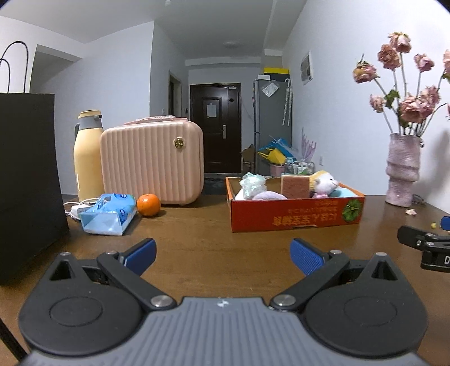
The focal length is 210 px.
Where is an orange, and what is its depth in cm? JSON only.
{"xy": [149, 203], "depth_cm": 50.3}
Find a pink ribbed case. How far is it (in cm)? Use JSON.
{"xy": [157, 158], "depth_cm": 54.5}
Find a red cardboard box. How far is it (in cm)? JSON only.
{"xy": [319, 212], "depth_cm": 42.6}
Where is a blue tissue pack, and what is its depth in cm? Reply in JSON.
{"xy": [110, 216], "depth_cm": 39.3}
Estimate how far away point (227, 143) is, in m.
4.856
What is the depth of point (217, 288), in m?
0.264
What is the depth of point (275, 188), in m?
0.641
